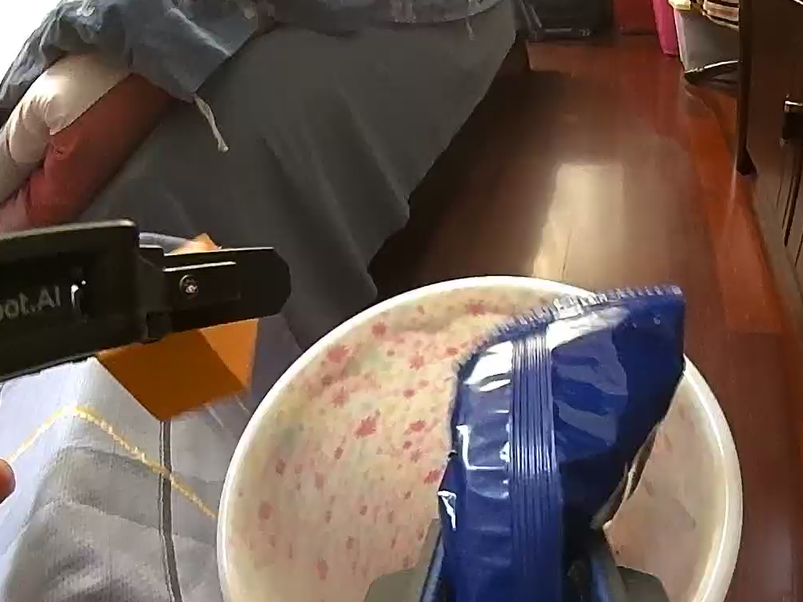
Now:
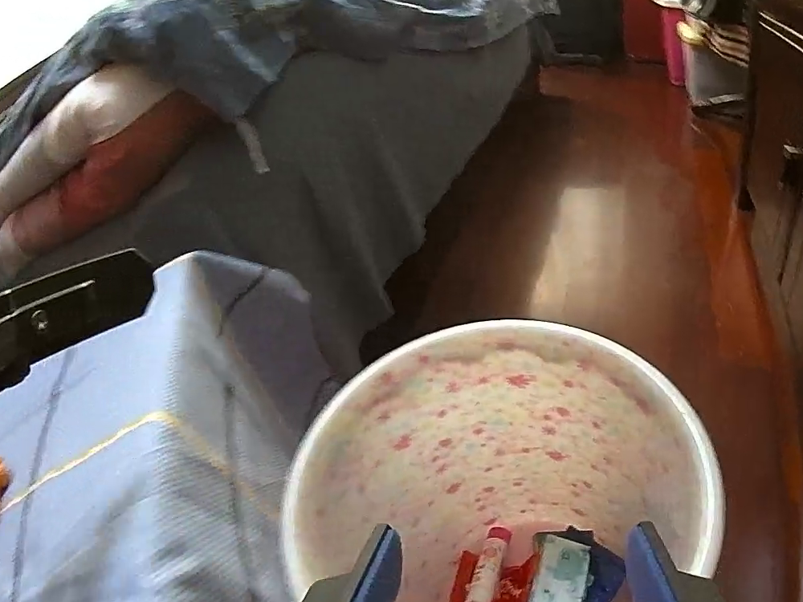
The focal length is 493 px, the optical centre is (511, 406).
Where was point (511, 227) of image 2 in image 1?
[502, 202]
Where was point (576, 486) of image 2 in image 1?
hidden
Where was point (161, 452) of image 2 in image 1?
[71, 450]
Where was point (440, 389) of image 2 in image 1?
[403, 364]
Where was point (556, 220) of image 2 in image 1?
[552, 195]
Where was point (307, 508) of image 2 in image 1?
[247, 506]
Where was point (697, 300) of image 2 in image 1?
[700, 268]
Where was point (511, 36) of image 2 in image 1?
[494, 10]
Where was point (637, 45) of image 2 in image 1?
[626, 17]
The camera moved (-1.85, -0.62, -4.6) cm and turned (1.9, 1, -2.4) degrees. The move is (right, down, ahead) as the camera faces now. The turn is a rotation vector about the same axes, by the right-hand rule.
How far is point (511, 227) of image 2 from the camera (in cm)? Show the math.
Same point in image 1: (502, 202)
Lens distortion: too large to triangulate
Depth ≈ 113.6 cm
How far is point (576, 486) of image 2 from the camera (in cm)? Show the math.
Same point in image 1: hidden, so can't triangulate
Depth ≈ 41.3 cm
